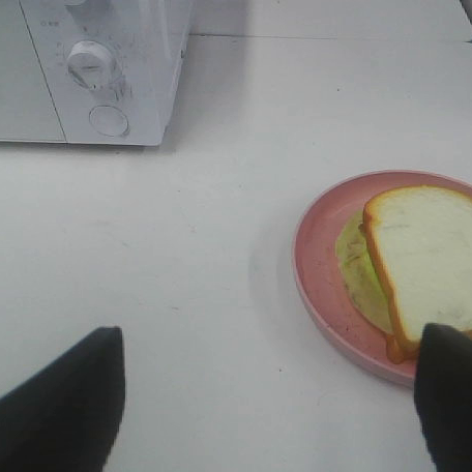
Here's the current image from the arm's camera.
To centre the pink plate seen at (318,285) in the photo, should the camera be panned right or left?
Right
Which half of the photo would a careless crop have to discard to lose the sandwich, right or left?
Right
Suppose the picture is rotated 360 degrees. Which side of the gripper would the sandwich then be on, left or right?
Right
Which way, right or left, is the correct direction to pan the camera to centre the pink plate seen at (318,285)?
Right
